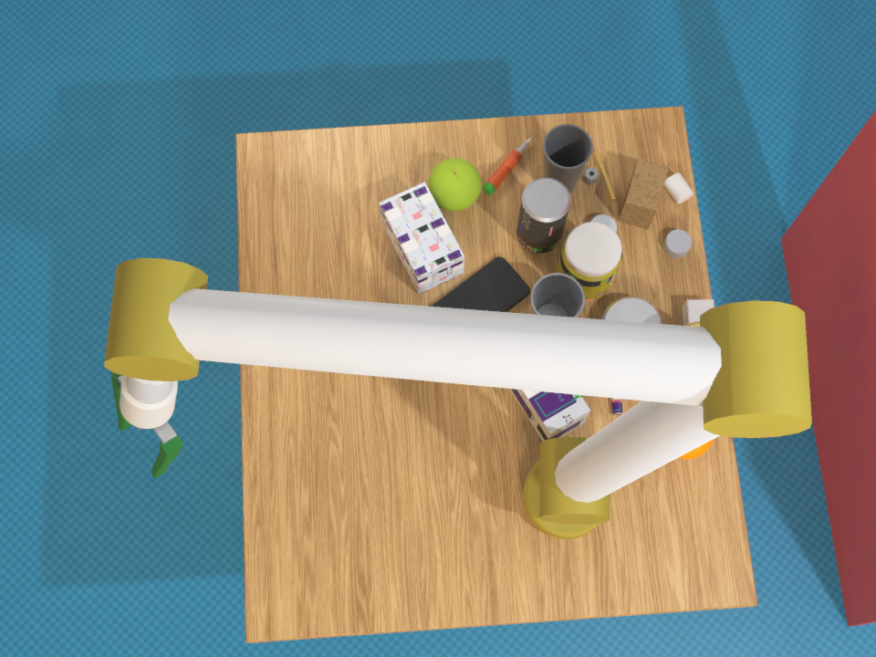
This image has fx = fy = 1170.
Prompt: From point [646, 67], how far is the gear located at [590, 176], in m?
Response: 0.86

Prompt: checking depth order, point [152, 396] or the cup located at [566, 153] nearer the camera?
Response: point [152, 396]

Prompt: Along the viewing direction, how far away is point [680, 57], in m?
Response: 2.48

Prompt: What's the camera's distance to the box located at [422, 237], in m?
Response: 1.62

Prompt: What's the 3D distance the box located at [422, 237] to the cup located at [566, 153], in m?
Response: 0.25

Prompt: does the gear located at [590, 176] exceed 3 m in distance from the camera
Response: no

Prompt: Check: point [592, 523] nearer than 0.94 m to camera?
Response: no

